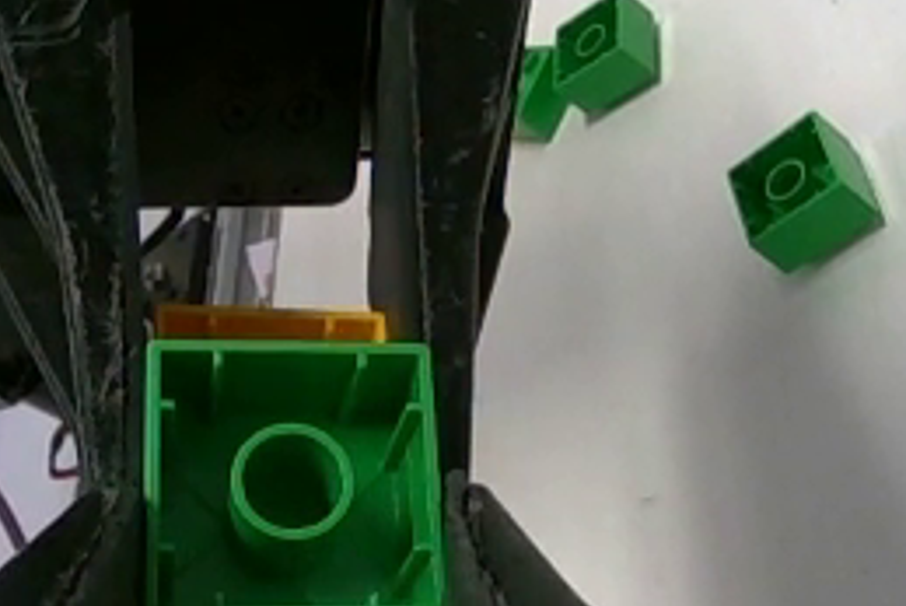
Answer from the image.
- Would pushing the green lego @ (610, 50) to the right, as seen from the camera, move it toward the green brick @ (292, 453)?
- no
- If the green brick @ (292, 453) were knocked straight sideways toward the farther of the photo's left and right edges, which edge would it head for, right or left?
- right
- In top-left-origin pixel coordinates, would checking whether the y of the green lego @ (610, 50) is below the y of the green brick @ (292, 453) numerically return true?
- yes
